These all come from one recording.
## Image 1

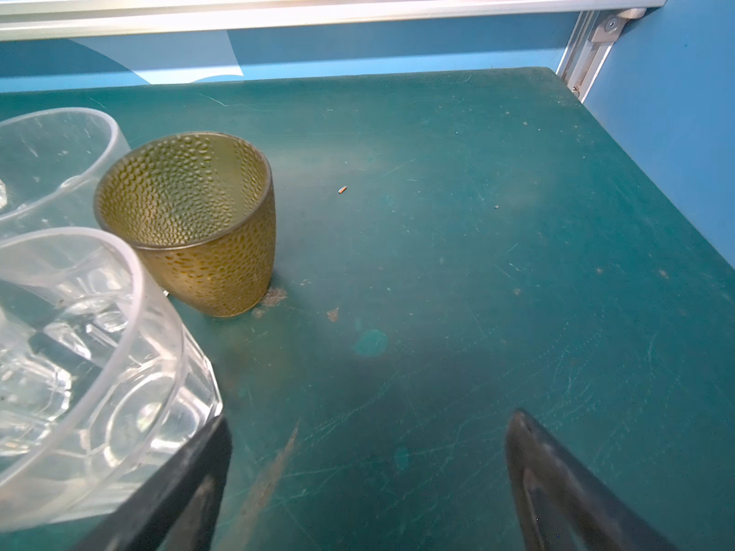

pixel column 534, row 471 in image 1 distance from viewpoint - 85 mm
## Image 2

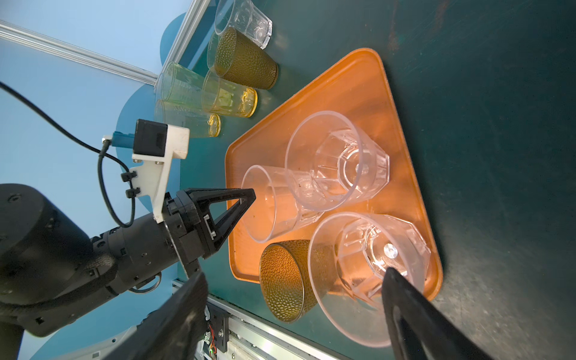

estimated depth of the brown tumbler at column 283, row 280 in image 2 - 227 mm
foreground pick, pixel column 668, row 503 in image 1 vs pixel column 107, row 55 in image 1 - Pixel column 668, row 503 in image 1
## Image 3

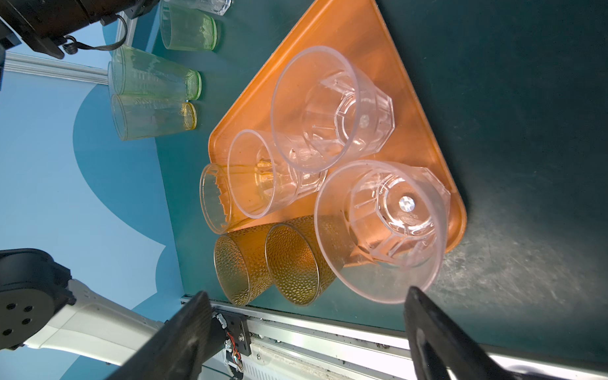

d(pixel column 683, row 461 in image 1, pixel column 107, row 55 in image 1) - 580 mm
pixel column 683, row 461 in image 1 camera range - 150 mm
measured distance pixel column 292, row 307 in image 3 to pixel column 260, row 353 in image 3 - 149 mm
